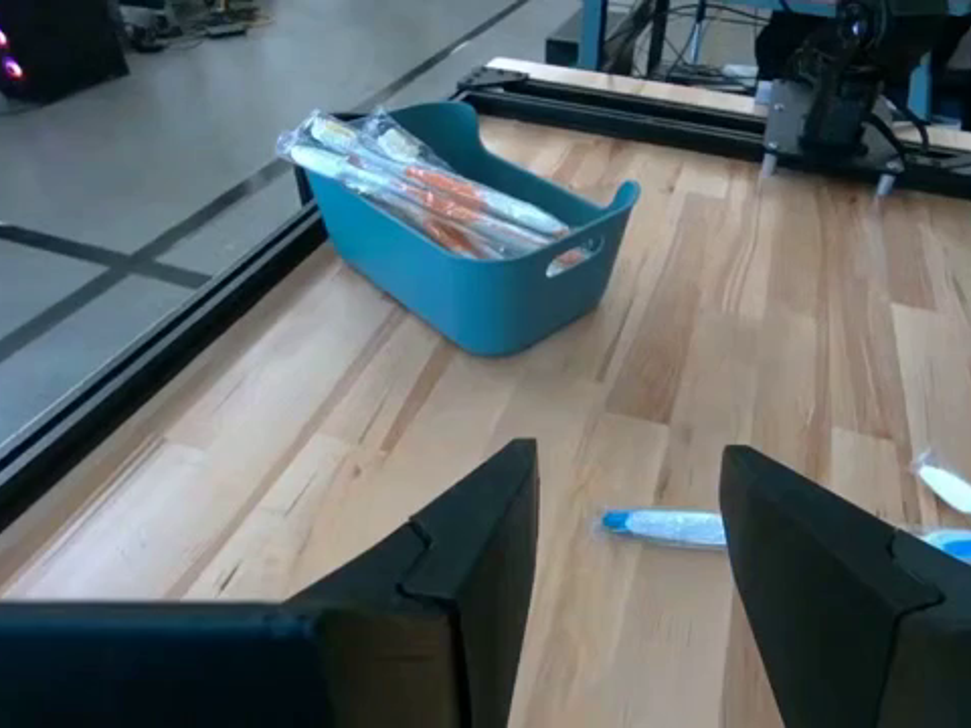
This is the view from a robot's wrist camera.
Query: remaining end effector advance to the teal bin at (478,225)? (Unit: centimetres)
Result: 30.9
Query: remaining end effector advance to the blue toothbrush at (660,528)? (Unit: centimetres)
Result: 16.8
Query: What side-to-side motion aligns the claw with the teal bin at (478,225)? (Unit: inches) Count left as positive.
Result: 2.7
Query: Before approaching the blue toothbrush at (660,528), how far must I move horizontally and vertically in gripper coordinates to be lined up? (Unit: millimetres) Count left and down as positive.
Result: (-31, 121)
